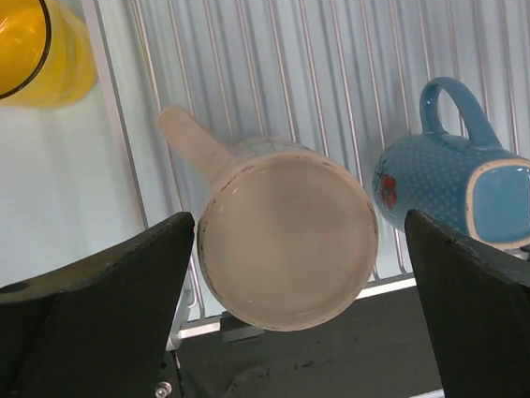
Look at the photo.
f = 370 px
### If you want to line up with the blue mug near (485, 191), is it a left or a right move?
right

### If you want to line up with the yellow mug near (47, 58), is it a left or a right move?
left

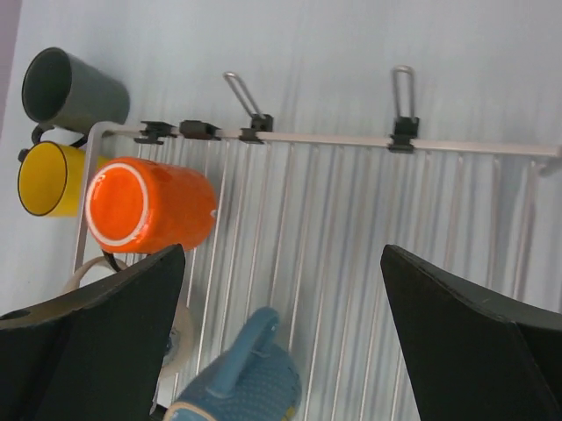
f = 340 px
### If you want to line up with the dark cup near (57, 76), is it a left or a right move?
left

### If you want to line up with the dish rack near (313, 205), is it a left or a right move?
right

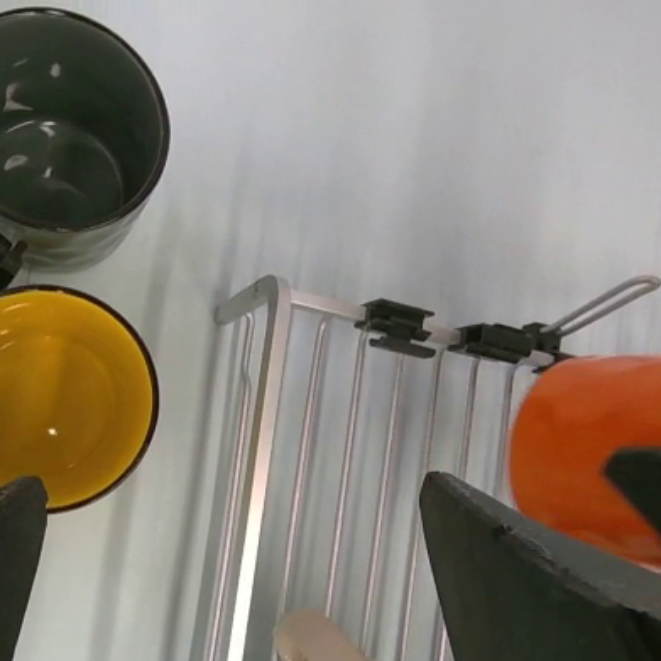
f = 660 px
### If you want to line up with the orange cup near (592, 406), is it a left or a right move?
right

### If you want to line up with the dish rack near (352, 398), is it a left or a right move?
right

